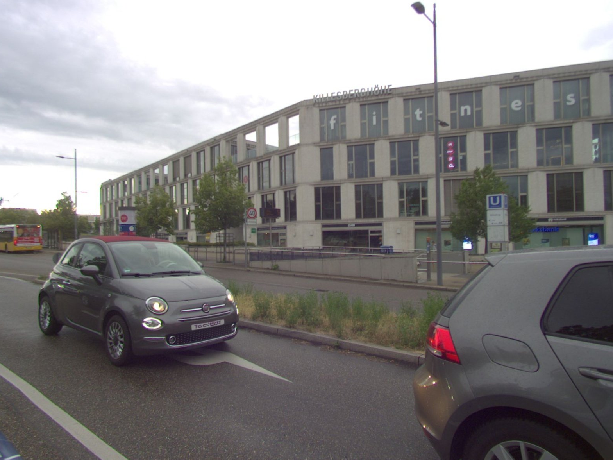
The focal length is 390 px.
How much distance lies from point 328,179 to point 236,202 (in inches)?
729

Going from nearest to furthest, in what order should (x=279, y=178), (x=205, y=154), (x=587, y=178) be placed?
(x=587, y=178) → (x=279, y=178) → (x=205, y=154)

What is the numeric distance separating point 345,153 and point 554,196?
62.1ft

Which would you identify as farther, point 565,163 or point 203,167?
point 203,167

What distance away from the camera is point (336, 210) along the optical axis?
132 feet

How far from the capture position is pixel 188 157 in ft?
198

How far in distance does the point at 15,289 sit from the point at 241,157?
39.2m

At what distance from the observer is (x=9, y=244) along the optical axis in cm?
4020

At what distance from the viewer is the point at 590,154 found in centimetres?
3418

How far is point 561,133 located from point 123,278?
40.0m

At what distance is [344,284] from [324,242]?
24.9m

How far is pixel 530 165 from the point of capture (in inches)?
1390

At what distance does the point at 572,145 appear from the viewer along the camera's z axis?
34.8 m

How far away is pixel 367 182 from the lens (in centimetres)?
3909

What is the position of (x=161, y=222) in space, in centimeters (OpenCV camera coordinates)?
(-1080, -50, 2859)

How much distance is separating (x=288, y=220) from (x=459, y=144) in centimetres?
1850

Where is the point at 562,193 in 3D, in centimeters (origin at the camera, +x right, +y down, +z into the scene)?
(2478, -342, 3890)

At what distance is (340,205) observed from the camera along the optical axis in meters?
39.9

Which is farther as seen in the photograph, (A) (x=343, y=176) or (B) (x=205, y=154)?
(B) (x=205, y=154)

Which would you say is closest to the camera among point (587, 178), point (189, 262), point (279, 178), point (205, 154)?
point (189, 262)

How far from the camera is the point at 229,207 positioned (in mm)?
23889

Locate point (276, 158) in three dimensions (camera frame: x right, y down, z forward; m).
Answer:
(-3.35, -7.82, 43.92)

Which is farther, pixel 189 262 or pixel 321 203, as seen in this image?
pixel 321 203
